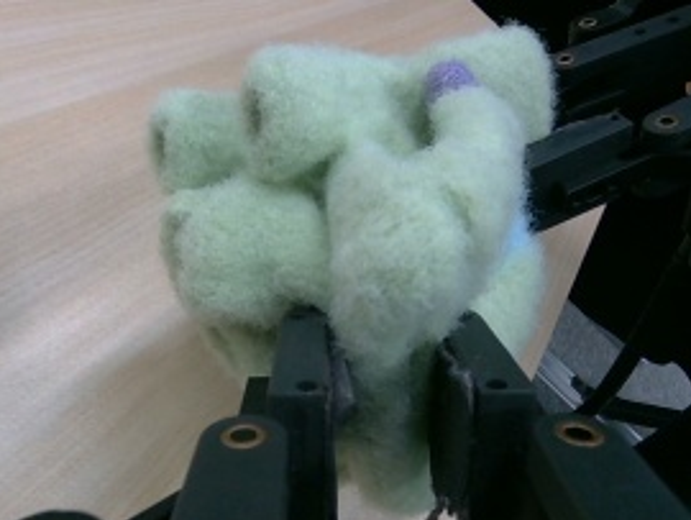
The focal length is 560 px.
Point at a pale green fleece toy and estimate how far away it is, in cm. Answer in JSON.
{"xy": [341, 172], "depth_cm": 8.7}
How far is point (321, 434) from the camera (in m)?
0.073
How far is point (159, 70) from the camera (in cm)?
21.3
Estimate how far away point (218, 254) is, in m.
0.092
